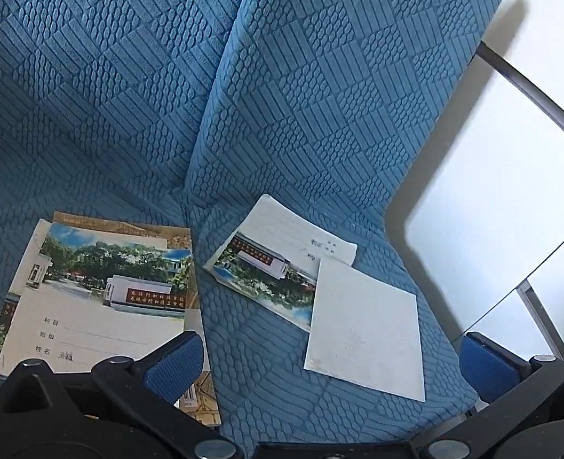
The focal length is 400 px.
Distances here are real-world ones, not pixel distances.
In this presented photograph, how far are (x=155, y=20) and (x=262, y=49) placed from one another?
0.142 m

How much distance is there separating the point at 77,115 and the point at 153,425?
1.713 feet

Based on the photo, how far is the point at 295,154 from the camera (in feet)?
1.927

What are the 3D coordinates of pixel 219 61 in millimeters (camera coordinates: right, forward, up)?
(-83, 468, 210)

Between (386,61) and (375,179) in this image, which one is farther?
(375,179)

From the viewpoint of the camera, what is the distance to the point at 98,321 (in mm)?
351

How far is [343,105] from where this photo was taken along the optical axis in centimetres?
54.2

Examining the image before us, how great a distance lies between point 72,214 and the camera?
1.543 ft

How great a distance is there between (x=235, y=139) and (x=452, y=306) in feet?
1.585

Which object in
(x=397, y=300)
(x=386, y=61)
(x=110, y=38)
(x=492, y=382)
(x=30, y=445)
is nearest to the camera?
(x=30, y=445)

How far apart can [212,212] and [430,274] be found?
1.417ft

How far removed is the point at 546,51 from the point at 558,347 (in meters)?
0.478

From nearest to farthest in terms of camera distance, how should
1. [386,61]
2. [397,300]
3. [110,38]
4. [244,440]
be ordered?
1. [244,440]
2. [110,38]
3. [386,61]
4. [397,300]

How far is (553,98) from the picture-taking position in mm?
496

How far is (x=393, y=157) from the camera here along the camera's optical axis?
629mm

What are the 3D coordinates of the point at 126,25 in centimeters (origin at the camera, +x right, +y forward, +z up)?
(-19.7, 41.8, 24.7)

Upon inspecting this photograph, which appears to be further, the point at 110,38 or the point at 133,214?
the point at 133,214

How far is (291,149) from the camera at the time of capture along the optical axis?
57.8cm

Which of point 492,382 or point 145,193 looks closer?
point 492,382

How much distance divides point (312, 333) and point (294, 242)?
158 millimetres

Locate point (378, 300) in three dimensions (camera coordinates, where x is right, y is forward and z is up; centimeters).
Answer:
(13.9, 56.6, -10.3)

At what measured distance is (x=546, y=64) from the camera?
1.646 ft

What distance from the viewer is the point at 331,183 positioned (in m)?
0.643
